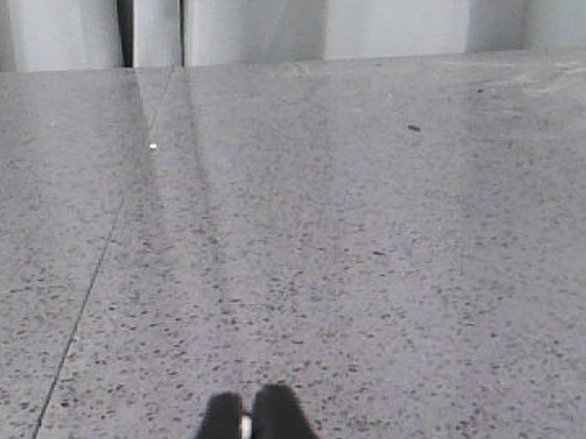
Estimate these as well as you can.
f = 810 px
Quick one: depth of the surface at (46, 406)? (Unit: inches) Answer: ~10.2 inches
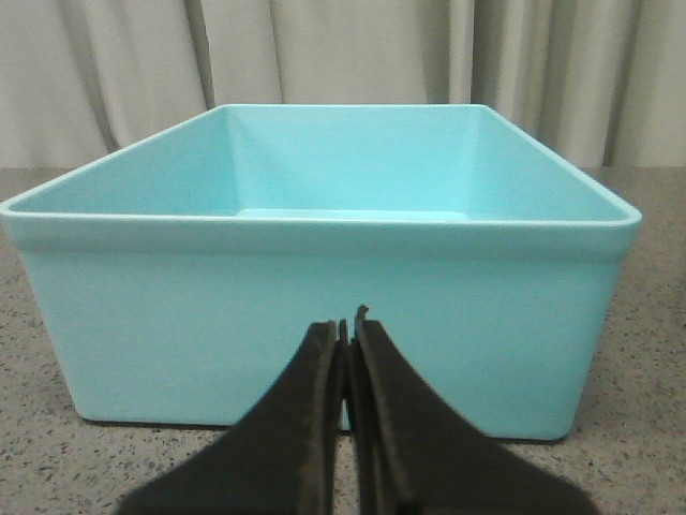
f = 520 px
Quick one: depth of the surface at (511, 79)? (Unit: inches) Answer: ~25.7 inches
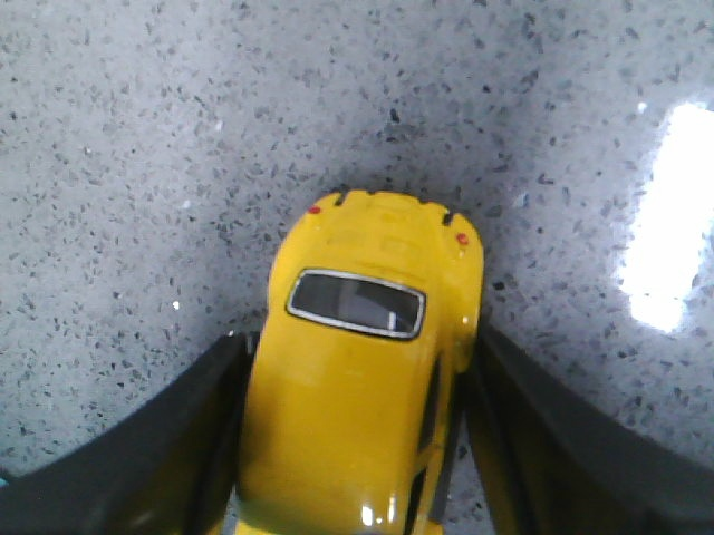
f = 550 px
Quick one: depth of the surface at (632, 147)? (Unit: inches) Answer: ~4.5 inches
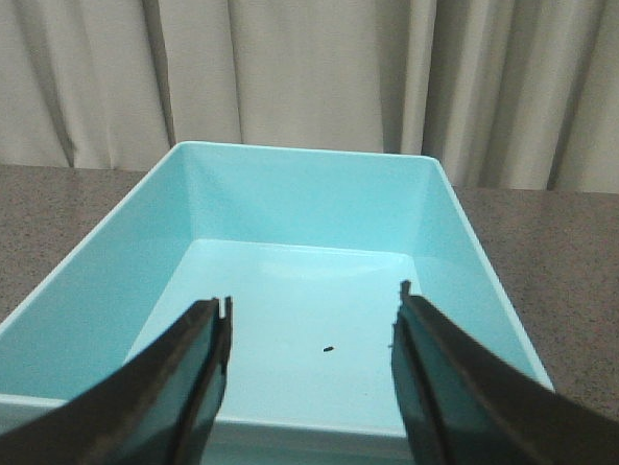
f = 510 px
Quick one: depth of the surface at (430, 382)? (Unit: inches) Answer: ~3.8 inches
